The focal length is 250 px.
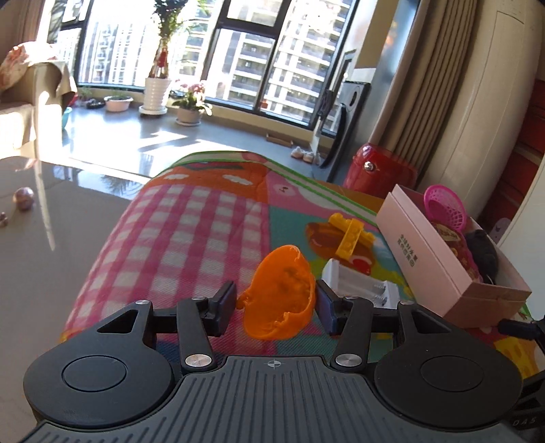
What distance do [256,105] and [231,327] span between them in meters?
2.899

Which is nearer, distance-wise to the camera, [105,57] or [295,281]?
[295,281]

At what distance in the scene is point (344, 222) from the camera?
1.006 feet

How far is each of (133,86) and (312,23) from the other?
7.225ft

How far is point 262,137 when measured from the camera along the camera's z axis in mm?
2616

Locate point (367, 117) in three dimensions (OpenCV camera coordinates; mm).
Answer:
(475, -553, 1184)

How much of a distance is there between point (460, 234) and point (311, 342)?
0.881ft

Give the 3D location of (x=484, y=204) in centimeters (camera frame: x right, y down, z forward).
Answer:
(95.8, -8.8, 88.5)

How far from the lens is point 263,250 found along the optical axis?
23.2cm

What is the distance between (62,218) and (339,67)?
2.663 m

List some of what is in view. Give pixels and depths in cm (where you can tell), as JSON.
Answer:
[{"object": "wide window", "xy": [211, 51]}, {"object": "white charger", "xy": [358, 283], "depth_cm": 21.7}, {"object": "cardboard box", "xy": [453, 252]}, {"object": "yellow brick", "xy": [351, 238], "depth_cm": 27.0}, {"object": "bright patterned mat", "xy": [191, 218], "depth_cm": 23.6}]

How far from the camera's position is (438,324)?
72mm

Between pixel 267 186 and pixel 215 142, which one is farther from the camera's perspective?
pixel 215 142

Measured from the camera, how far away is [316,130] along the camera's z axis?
8.540ft

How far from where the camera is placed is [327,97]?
230.6 cm

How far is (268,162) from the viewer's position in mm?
422

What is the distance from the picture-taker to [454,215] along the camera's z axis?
0.321 metres

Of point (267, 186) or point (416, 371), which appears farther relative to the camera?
point (267, 186)
